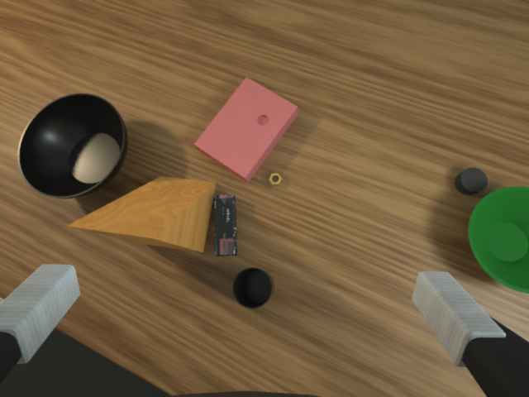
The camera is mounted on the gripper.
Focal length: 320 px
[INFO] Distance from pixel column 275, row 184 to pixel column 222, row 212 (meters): 0.07
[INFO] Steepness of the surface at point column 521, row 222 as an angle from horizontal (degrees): 45
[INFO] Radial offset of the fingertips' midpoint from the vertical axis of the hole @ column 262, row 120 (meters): 0.18
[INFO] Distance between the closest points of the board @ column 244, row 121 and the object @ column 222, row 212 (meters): 0.02
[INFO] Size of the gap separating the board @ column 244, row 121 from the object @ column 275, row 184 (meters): 0.02
